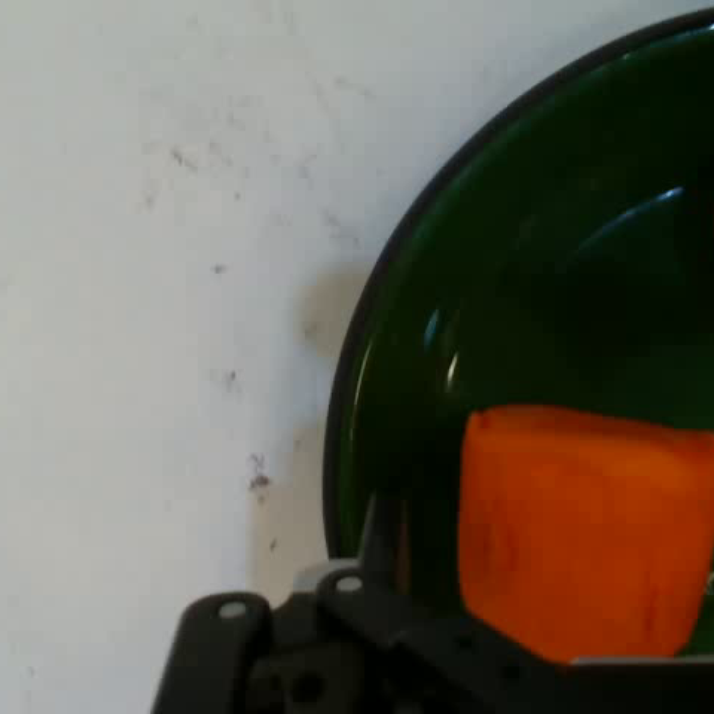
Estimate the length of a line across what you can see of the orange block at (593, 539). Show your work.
True size ≈ 5.4 cm
Opposite edges: (459, 520), (711, 556)
Size in the image = √((711 - 459)² + (556 - 520)²) = 255 px
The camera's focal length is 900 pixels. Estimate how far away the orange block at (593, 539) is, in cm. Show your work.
Distance from the camera = focal length · true size / size in the image = 900 · 5.4 / 255 = 19.1 cm
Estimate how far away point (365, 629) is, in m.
0.117
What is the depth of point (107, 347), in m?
0.265
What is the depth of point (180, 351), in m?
0.262
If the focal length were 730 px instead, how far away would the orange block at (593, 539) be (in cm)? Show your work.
Distance from the camera = focal length · true size / size in the image = 730 · 5.4 / 255 = 15.5 cm
